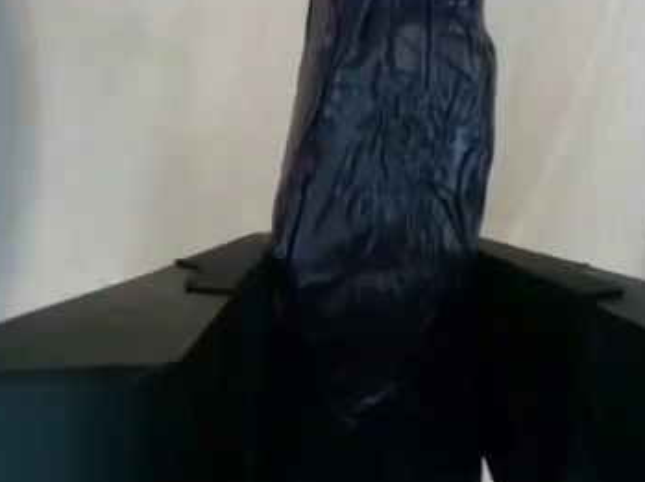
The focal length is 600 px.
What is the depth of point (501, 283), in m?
0.082
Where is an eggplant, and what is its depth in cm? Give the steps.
Location: (392, 72)
Opposite edges: (284, 159), (489, 165)
Apparent span = √((489 − 284)² + (165 − 159)²) = 205 px
True span ≈ 3.1 cm
Depth = focal length × true span ÷ apparent span = 600 × 3.1 ÷ 205 = 9.1 cm
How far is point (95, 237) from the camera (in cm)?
16.6
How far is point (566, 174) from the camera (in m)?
0.172
